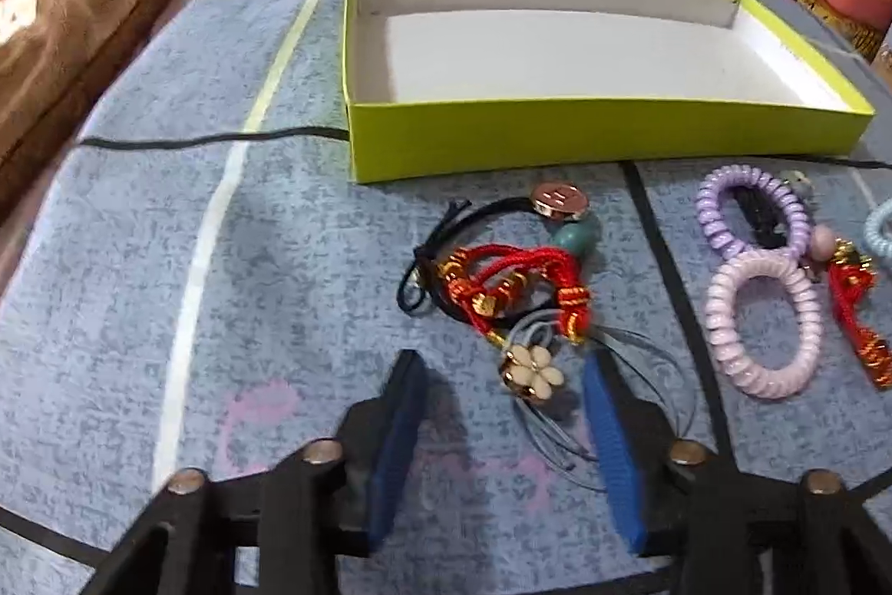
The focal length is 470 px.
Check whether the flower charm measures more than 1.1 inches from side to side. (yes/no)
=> No.
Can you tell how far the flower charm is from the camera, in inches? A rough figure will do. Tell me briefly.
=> About 5 inches.
